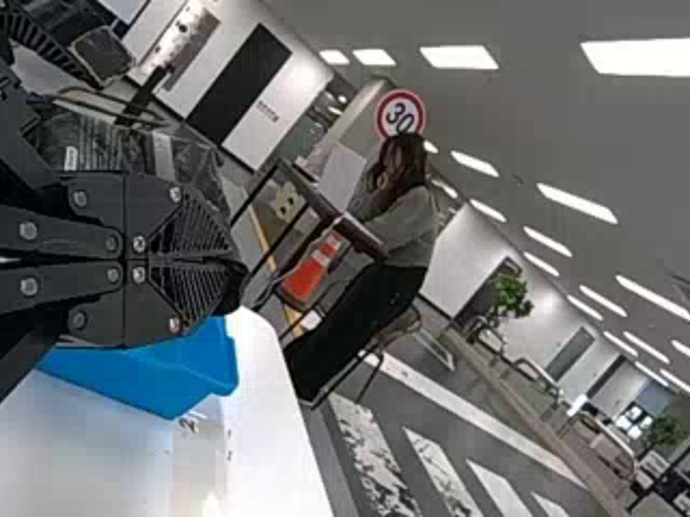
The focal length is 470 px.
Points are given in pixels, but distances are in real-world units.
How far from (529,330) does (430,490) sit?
17.383ft

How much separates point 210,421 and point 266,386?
6.36 inches

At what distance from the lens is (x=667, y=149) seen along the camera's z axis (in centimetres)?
312.8

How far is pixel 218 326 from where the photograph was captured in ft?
1.989

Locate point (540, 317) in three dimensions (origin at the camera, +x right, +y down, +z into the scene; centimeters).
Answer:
(314.2, 95.4, 731.8)

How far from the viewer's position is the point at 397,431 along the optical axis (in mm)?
3068

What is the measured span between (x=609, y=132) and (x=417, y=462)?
284.5 centimetres

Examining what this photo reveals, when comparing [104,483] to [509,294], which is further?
[509,294]

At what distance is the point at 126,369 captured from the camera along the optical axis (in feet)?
1.495

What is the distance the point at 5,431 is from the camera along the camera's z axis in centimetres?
37.9

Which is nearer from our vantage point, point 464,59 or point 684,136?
point 684,136

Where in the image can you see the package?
(117, 147)

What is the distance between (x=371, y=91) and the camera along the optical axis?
6.549m

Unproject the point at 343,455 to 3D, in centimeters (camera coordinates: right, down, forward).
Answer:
(-0.2, 98.2, 233.3)

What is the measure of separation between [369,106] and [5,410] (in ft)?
21.642

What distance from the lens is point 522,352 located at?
24.112 ft

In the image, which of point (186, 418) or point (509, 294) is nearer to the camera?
point (186, 418)

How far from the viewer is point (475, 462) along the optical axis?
141.10 inches
